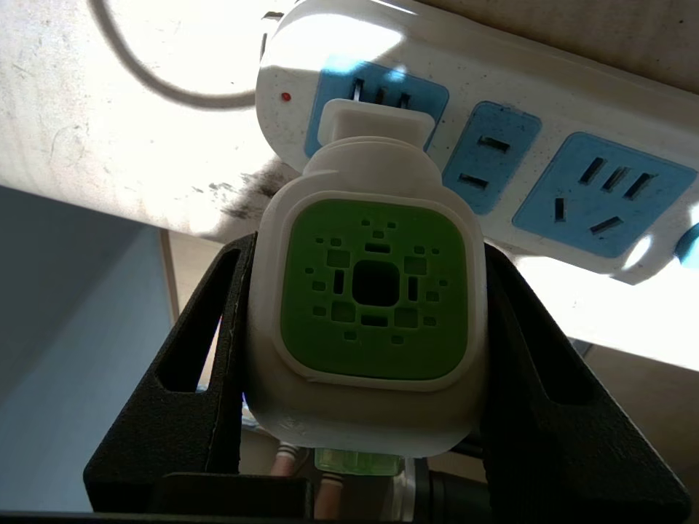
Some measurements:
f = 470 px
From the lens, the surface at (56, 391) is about 961 mm away.
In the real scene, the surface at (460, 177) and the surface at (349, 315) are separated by 86 mm, point to point.
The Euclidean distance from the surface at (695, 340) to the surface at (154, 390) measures 242 mm.
